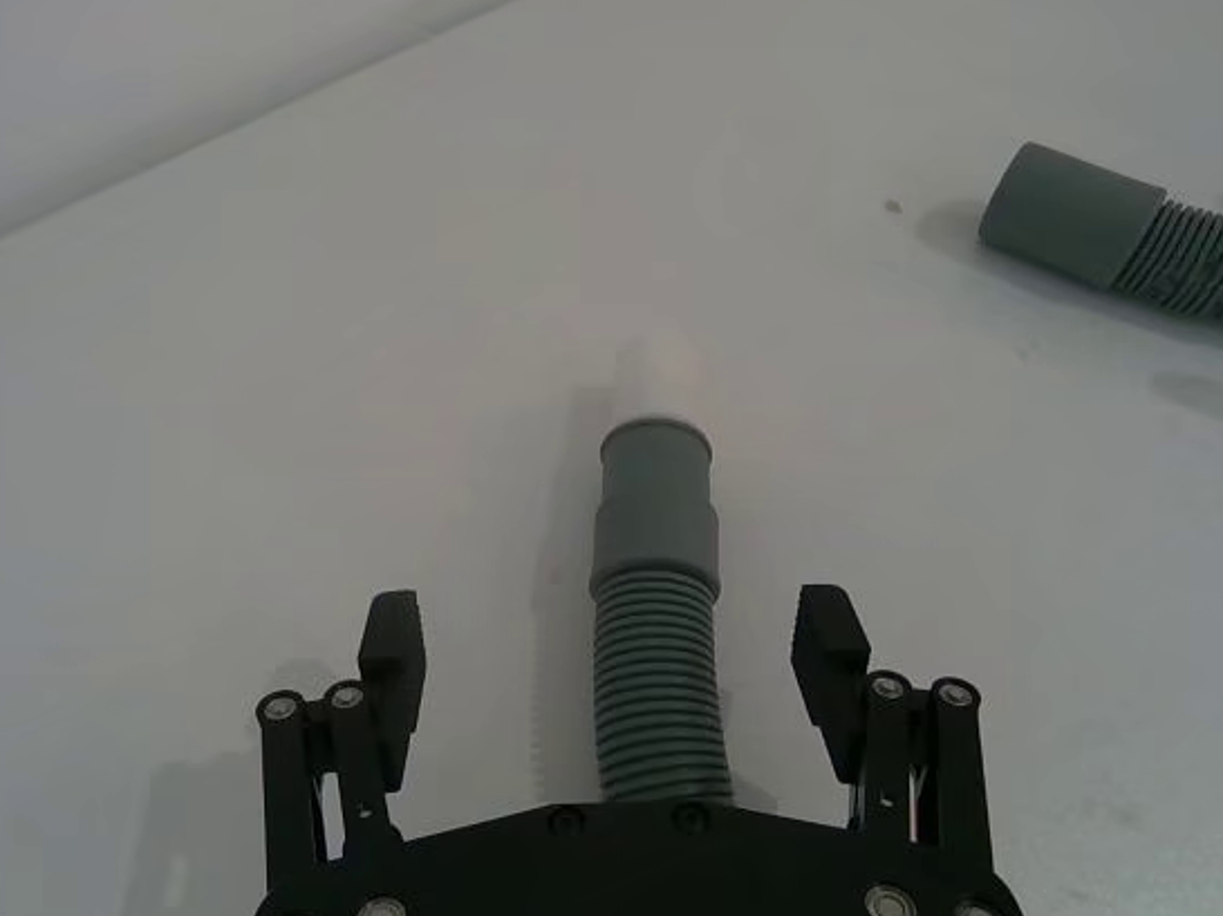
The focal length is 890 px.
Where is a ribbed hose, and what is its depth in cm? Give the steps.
Pixel: (657, 697)
Endpoints: (594, 694), (714, 683)
Size in pixels = sqrt((714 - 594)^2 + (694 - 683)^2) = 121 px
Real size: about 2.1 cm
Depth = focal length * real size / size in pixels = 890 * 2.1 / 121 = 15.4 cm
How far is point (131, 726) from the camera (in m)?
0.19
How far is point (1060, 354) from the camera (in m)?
0.24
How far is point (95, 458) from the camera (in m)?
0.23
